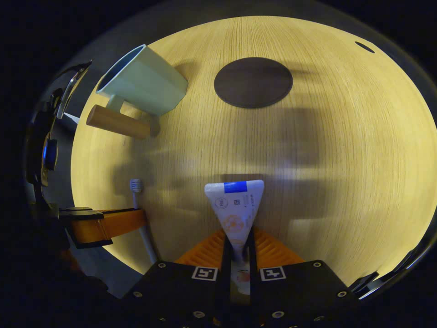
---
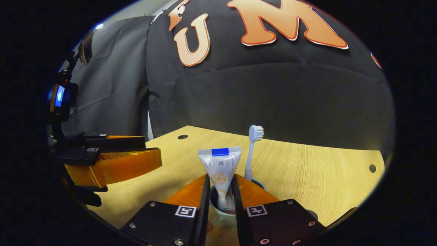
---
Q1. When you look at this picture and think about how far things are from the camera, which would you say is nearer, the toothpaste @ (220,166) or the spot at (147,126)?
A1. the toothpaste @ (220,166)

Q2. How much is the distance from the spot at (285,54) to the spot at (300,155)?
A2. 335 mm

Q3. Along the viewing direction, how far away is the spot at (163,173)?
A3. 289 mm

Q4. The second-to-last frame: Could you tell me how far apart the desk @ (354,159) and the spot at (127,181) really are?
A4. 251 mm

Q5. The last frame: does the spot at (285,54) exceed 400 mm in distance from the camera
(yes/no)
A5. no

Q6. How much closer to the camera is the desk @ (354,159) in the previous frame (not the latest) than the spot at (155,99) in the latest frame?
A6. 598 mm

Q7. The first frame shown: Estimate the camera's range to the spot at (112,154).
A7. 197 mm

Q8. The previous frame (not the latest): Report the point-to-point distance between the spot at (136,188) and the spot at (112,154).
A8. 106 mm

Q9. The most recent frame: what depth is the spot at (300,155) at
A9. 280 mm

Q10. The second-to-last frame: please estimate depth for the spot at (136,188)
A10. 150 mm

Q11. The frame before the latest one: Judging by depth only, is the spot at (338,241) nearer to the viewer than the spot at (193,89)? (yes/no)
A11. yes

